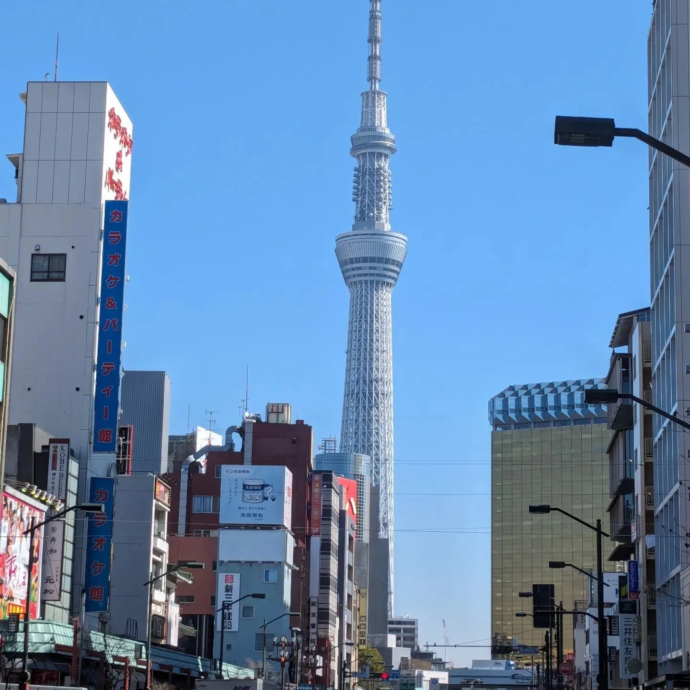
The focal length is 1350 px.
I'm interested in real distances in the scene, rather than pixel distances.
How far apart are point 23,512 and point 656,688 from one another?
34144 mm

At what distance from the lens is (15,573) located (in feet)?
226

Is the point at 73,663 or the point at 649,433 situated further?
the point at 649,433

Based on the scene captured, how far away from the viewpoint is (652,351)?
67125 millimetres

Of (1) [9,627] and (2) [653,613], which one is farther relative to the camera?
(2) [653,613]

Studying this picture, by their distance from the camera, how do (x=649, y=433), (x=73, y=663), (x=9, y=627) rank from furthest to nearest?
(x=649, y=433), (x=73, y=663), (x=9, y=627)

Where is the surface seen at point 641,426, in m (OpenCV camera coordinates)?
(16.80, 4.60, 76.62)

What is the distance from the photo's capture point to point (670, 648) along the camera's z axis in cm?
5944

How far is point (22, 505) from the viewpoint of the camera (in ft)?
232

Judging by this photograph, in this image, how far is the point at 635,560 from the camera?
238ft

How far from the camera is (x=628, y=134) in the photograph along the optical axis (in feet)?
61.1

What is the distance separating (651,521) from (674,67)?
26468 mm

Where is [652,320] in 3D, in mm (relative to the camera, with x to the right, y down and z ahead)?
(15281, -1225, 67188)

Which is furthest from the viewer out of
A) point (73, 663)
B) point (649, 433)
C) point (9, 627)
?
point (649, 433)

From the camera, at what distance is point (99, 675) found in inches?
2800

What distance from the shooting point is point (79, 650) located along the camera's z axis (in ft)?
217

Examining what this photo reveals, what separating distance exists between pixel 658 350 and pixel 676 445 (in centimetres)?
685

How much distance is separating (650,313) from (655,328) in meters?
6.74

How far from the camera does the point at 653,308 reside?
218 ft

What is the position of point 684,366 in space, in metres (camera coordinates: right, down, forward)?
(14.40, 0.91, 57.50)

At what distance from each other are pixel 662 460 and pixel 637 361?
17.2 metres

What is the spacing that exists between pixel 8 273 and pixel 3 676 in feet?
85.8
